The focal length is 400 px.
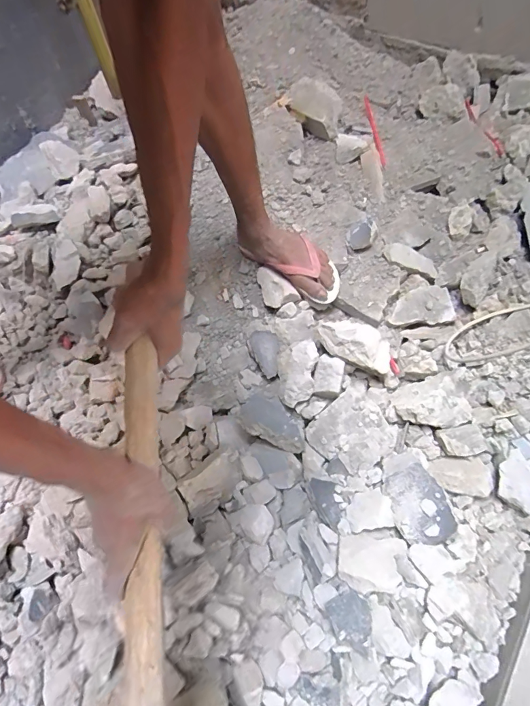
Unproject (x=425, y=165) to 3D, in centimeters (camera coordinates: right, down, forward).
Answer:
(38.2, -44.8, 94.9)

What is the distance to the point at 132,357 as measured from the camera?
1.402 feet

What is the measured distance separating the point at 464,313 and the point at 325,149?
51.7cm

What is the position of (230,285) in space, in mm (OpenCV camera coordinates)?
(-77, -148, 873)

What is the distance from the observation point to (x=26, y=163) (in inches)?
41.76

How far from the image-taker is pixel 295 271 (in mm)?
808

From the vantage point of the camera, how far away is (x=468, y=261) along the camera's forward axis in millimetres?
846

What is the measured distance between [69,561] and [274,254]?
25.37 inches

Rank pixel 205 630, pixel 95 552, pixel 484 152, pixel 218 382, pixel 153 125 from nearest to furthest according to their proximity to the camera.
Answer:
pixel 153 125
pixel 205 630
pixel 95 552
pixel 218 382
pixel 484 152

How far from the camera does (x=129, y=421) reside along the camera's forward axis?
418 millimetres

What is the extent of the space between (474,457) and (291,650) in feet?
1.43

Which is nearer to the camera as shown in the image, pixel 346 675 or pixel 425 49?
pixel 346 675

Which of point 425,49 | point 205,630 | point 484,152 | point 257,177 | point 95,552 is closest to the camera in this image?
point 205,630

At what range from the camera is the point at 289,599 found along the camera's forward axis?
641 millimetres

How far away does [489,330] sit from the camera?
80.1cm

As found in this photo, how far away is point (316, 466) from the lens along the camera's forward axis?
0.72 m

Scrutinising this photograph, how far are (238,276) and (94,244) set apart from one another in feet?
1.21

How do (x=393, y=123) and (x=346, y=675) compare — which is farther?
(x=393, y=123)

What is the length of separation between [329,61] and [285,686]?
1.41m

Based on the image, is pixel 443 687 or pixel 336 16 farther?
pixel 336 16

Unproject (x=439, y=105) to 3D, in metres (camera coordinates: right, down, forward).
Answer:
(0.443, -0.629, 1.011)

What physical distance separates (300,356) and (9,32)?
110.1 cm

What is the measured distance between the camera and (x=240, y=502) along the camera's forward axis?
0.73m
